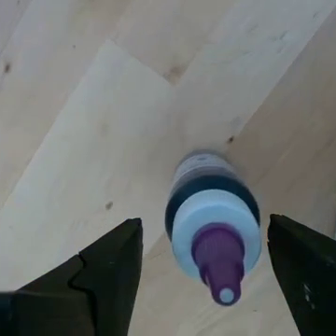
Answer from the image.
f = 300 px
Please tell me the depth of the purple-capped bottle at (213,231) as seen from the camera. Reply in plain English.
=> I'd estimate 0.093 m.
